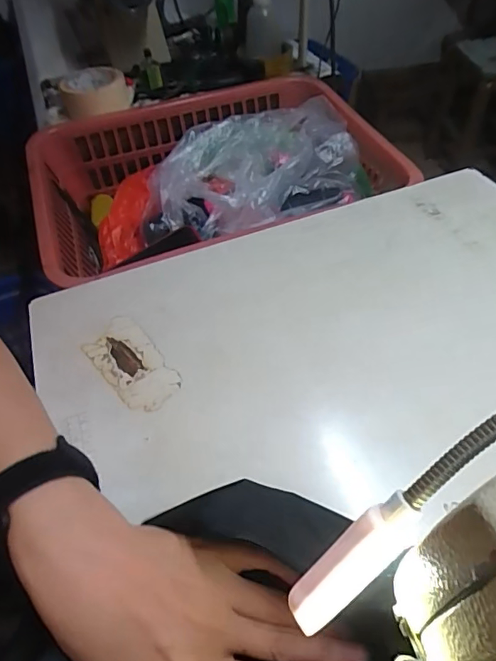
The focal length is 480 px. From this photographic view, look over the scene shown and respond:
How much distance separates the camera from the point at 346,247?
503 mm

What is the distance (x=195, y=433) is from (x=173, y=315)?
0.433 ft

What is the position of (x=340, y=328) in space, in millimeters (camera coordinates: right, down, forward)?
(83, -2, 435)

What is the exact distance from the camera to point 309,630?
0.493 ft

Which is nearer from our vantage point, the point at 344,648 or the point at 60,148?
the point at 344,648

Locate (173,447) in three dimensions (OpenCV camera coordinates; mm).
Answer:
(-57, 90, 370)

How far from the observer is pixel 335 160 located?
0.686m

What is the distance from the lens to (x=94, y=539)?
240mm

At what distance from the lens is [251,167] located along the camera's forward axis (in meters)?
0.718

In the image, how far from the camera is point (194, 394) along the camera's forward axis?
40.2cm

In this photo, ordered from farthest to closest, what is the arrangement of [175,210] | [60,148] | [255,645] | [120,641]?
[60,148], [175,210], [255,645], [120,641]

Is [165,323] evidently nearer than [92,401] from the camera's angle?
No

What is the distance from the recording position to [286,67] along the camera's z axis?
0.845 metres

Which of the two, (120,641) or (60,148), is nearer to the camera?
(120,641)

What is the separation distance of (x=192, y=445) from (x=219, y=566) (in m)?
0.123

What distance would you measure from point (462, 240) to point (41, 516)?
17.95 inches

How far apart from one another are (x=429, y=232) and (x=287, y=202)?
0.717ft

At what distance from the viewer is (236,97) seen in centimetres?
79.5

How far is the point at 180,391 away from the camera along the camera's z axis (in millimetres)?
403

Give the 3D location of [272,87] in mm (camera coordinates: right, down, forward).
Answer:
(41, -411, 811)

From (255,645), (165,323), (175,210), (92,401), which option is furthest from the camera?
(175,210)

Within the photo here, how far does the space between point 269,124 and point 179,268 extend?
1.208 feet

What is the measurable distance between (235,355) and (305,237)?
17.2 centimetres
